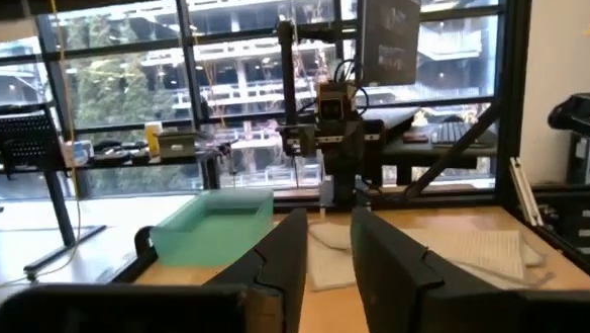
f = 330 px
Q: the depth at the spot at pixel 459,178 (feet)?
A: 3
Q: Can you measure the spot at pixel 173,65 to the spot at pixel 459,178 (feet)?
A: 9
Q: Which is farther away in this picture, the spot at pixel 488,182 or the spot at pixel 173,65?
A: spot at pixel 173,65
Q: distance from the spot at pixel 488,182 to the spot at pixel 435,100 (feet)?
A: 7
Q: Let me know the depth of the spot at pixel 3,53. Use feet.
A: 10
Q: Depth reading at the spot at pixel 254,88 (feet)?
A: 9
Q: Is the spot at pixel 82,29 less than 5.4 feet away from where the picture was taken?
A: no
